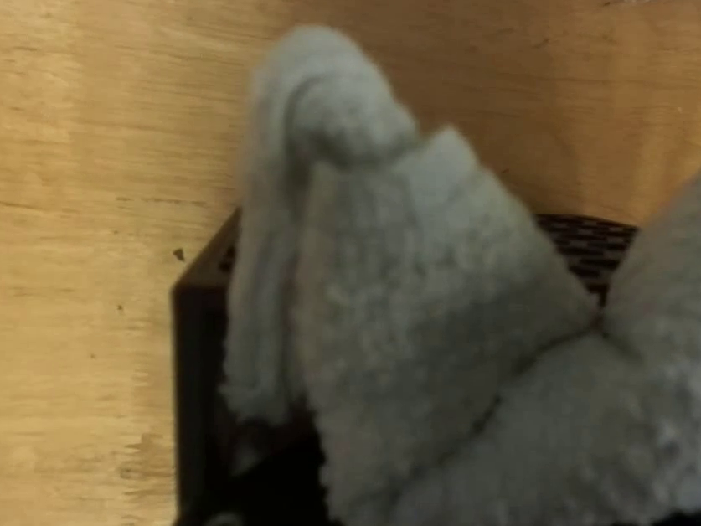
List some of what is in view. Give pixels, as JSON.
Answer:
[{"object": "towel", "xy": [435, 311]}]

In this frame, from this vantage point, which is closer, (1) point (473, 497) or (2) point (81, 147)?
(1) point (473, 497)

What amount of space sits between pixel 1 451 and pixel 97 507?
0.039 metres

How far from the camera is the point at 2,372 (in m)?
0.226

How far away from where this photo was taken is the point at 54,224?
218 mm

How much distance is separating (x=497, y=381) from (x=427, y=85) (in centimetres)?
16.5

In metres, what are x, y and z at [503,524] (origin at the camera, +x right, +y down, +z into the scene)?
(0.018, 0.032, 0.073)

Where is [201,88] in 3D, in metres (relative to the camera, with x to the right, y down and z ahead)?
(-0.050, -0.059, 0.214)

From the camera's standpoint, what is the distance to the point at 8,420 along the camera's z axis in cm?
22.9

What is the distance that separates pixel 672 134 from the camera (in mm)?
234

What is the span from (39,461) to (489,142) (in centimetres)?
20.2

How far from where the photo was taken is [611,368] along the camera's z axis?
0.225 feet

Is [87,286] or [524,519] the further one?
[87,286]

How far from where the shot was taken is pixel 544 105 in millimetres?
227

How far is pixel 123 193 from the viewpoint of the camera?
0.218 meters

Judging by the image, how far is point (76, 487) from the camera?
236mm

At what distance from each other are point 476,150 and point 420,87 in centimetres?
3.1
